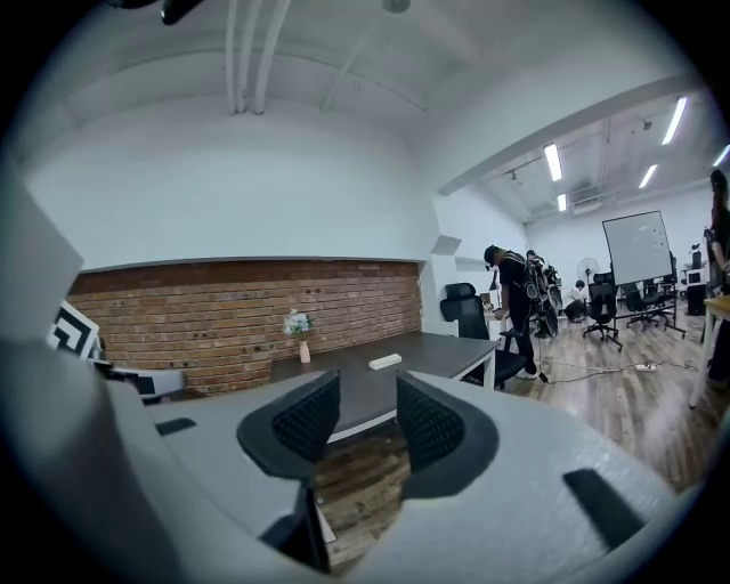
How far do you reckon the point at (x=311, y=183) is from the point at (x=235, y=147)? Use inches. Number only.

27.0

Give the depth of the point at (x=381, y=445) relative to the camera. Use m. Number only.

1.011

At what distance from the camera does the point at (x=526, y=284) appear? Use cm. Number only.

134.1

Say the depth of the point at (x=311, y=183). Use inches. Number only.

45.9

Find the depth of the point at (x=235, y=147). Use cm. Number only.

89.7

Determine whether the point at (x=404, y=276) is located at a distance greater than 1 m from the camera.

Yes

